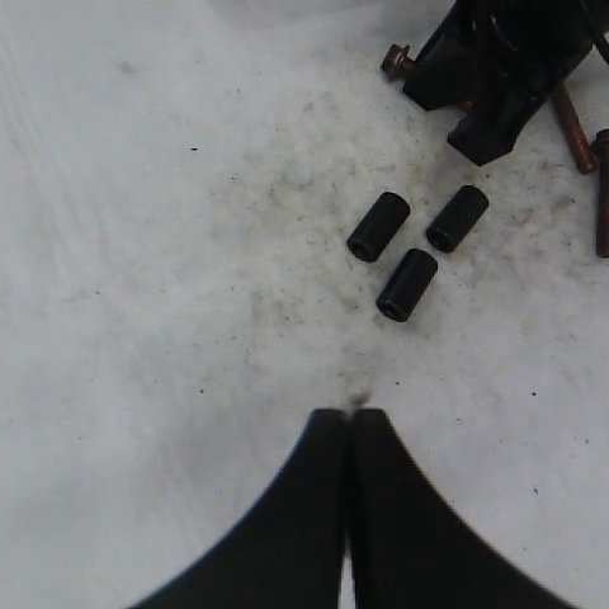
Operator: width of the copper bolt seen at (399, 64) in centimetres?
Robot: about 1.7 centimeters
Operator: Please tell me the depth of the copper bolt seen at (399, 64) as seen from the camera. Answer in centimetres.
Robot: about 34.3 centimeters
